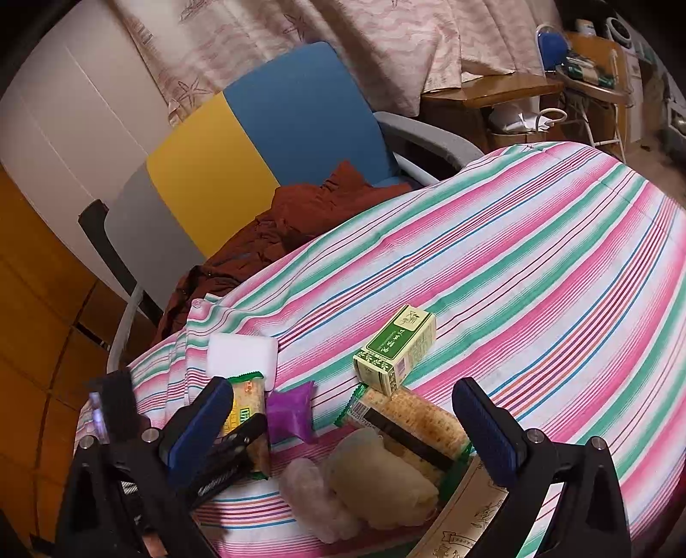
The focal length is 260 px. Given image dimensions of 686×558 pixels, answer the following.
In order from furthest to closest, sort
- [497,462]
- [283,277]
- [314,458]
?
[283,277], [314,458], [497,462]

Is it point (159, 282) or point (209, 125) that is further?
point (159, 282)

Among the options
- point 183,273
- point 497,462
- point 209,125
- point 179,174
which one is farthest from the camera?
point 183,273

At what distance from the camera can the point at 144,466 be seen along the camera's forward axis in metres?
0.05

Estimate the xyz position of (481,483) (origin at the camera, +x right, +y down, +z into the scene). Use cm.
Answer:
(7.5, 9.8, 10.2)

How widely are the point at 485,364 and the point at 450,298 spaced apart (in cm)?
7.5

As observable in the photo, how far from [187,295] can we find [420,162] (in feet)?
2.86

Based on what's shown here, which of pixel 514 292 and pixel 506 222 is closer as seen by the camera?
pixel 514 292

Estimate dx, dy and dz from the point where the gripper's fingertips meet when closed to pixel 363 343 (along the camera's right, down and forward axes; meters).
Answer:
(0.019, 0.004, 0.121)

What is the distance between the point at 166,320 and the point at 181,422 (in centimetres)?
69.3

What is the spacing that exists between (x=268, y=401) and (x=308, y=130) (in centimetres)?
76.9

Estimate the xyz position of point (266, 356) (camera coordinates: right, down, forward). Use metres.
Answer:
(-0.079, 0.058, 0.264)

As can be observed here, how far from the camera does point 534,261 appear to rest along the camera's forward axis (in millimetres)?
213

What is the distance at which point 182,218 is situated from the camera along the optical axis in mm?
776

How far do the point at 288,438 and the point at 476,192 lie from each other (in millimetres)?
364

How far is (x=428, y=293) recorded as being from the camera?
0.823 ft

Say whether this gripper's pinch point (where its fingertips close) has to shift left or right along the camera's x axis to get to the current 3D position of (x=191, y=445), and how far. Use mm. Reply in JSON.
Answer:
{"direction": "left", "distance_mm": 50}

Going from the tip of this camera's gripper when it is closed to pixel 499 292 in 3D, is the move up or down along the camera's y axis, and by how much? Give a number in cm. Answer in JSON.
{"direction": "up", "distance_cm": 4.4}

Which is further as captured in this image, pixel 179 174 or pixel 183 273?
pixel 183 273

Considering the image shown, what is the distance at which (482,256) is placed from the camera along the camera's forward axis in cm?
24.6

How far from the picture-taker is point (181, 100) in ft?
2.15

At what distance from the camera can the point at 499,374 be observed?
177 millimetres

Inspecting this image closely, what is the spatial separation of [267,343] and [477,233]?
262 mm

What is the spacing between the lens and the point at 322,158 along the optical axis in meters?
0.74

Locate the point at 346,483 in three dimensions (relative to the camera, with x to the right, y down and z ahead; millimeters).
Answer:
(3, 118, 142)

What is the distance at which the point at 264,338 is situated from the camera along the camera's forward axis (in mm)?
277

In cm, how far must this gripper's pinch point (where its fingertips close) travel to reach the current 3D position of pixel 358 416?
8.4
